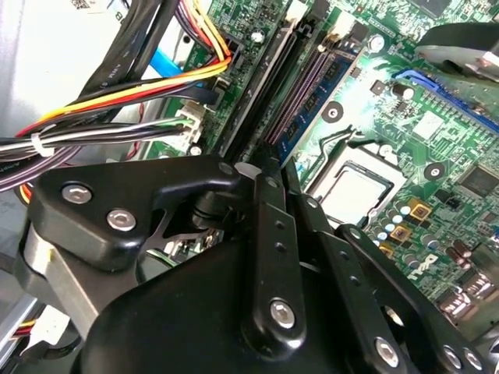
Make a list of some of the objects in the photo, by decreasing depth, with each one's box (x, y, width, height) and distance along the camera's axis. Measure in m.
- green motherboard: [202, 0, 297, 301]; 0.183 m
- black cable: [43, 335, 39, 25]; 0.169 m
- white power connector: [154, 102, 52, 52]; 0.152 m
- black RAM slot: [264, 41, 70, 103]; 0.150 m
- blue expansion slot: [392, 69, 107, 65]; 0.146 m
- blue expansion slot: [275, 49, 84, 117]; 0.142 m
- black RAM slot: [214, 23, 82, 138]; 0.124 m
- blue cable: [150, 49, 32, 29]; 0.120 m
- multicolored wire bundle: [0, 0, 231, 202]; 0.116 m
- white cable tie: [30, 132, 25, 25]; 0.115 m
- black cable: [175, 9, 37, 44]; 0.108 m
- black cable: [126, 0, 53, 80]; 0.102 m
- black cable: [81, 0, 79, 94]; 0.101 m

